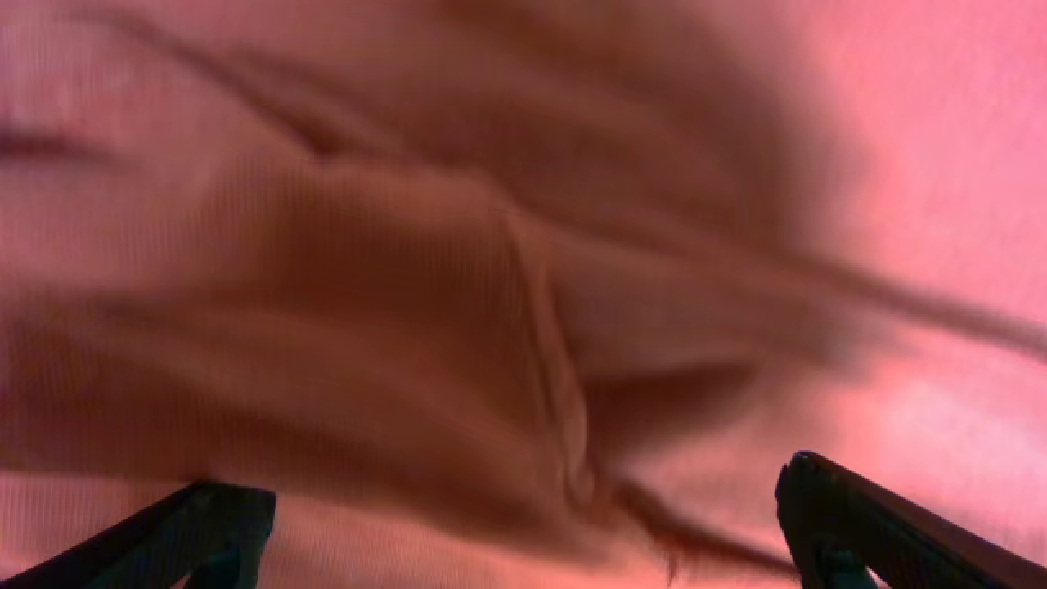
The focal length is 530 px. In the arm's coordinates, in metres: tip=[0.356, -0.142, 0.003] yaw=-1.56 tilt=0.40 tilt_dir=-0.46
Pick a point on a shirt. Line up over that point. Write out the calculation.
Shirt: pixel (489, 280)
Going straight down, the gripper lands at: (511, 457)
Gap right in the image ≈ -0.005 m
Gap up in the image ≈ 0.035 m
Image right, in the arm's axes = (cos(yaw), sin(yaw)) = (cos(-1.56), sin(-1.56)) = (0.011, -1.000)
Image up, in the arm's axes = (-sin(yaw), cos(yaw)) = (1.000, 0.011)
Move = gap right × image right + gap up × image up = -0.005 × (0.011, -1.000) + 0.035 × (1.000, 0.011) = (0.035, 0.005) m
Target = tip + move = (0.356, -0.142) + (0.035, 0.005) = (0.391, -0.137) m
Distance to move = √(0.035² + 0.005²) = 0.035 m
Lined up before moving (within 0.02 m)? 0.035 ≥ 0.02, so no
